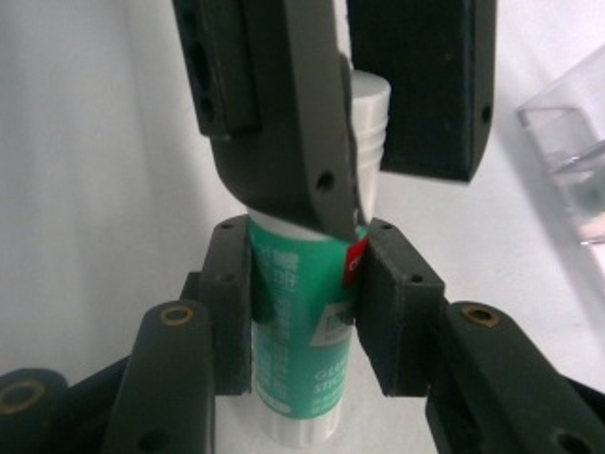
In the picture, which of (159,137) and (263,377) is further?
(159,137)

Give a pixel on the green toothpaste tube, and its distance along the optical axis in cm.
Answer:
[301,331], 9.0 cm

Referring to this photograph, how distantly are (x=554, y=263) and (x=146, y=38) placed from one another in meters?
0.216

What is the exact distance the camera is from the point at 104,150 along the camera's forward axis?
142mm

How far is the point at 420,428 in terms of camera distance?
152 millimetres

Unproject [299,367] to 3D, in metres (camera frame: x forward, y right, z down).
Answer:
(0.095, -0.001, 0.032)

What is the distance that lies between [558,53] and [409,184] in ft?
0.600

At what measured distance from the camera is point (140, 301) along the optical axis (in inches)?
5.09

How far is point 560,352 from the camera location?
19.1cm

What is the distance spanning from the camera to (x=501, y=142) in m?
0.231

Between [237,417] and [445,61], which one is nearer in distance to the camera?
[445,61]

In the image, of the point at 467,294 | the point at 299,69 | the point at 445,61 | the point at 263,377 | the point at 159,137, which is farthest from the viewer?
the point at 467,294

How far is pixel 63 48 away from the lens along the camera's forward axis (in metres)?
0.150

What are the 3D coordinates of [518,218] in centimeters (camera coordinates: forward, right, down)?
(21.4, 10.7, -0.4)

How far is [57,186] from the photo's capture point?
0.131 m

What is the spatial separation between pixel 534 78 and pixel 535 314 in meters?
0.156

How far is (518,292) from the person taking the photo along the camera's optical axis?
0.195m

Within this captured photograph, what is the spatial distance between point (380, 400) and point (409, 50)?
12.1cm
